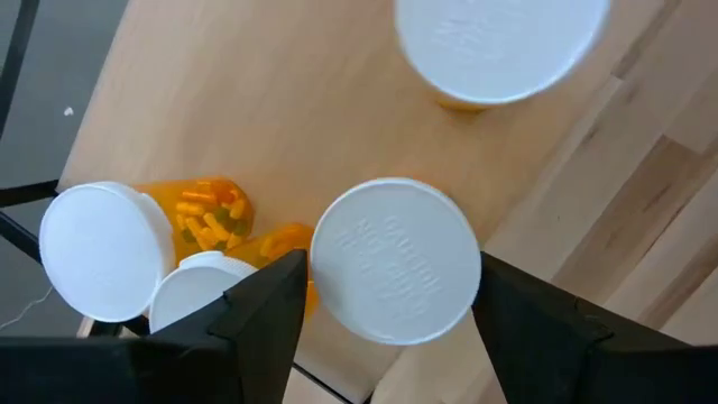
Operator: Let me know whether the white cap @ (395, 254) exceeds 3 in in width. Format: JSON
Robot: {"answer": false}
